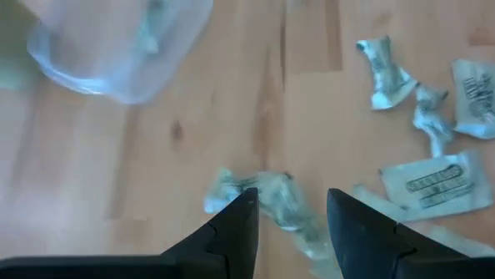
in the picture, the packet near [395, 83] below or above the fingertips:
Above
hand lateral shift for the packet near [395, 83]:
Right: 7.5 cm
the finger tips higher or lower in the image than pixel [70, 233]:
Higher
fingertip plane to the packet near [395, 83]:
8.9 cm
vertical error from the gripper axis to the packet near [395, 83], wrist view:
Up: 3.7 cm
